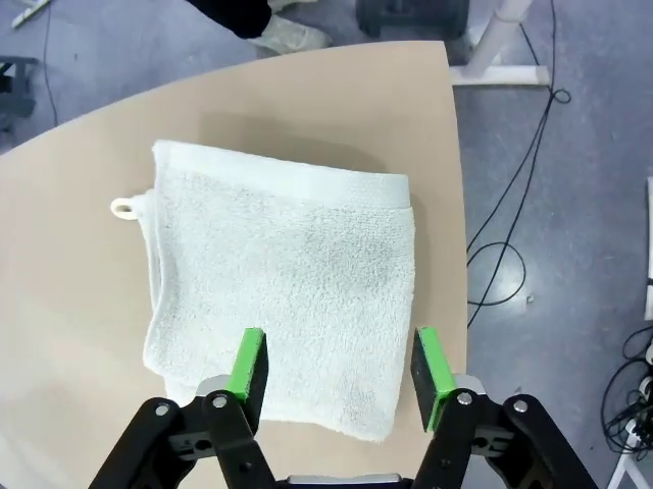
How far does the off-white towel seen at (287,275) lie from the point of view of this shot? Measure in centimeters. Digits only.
20.3
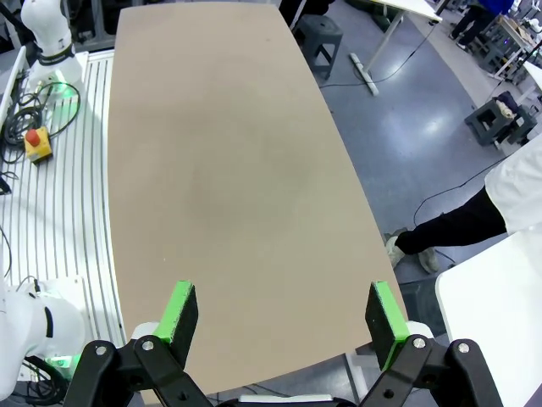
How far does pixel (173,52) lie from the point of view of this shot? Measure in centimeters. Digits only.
79.6
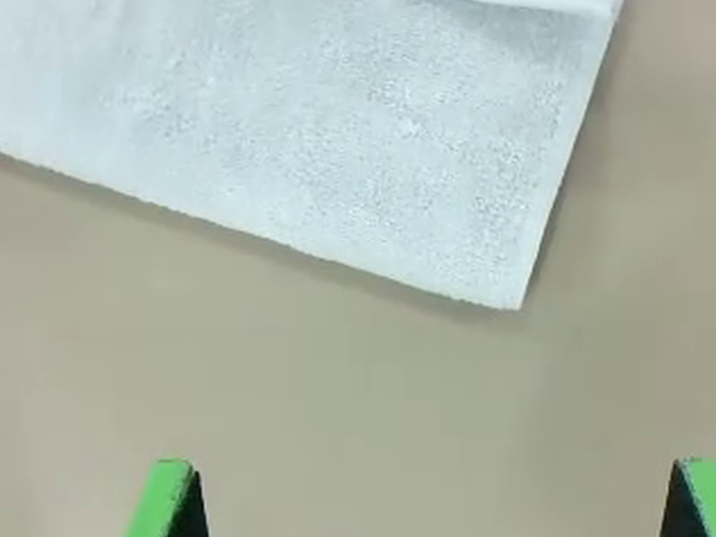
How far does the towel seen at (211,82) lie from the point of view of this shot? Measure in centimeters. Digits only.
29.7
